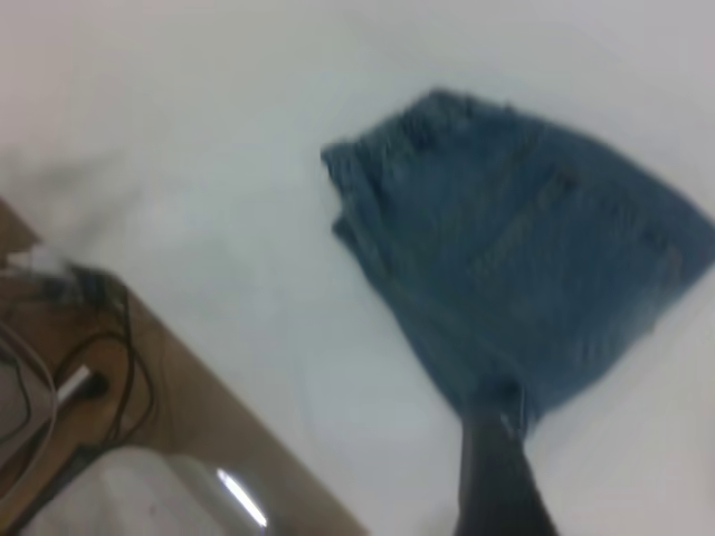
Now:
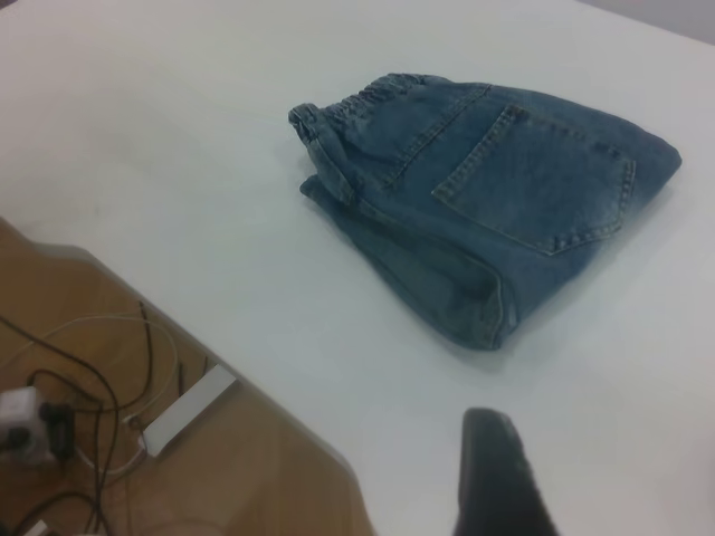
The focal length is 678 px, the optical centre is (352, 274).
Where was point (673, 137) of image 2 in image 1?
out of view
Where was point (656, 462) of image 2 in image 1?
out of view
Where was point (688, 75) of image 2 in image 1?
out of view
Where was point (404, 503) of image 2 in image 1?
out of view
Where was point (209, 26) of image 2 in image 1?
out of view
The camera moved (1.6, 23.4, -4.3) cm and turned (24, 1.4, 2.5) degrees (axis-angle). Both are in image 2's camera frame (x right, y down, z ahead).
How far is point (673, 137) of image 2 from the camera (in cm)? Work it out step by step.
Match in image 1: out of view, so can't triangulate
Depth by eye ≈ 54.0 cm
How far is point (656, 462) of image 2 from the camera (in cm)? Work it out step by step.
Match in image 1: out of view, so can't triangulate
Depth by eye ≈ 37.9 cm
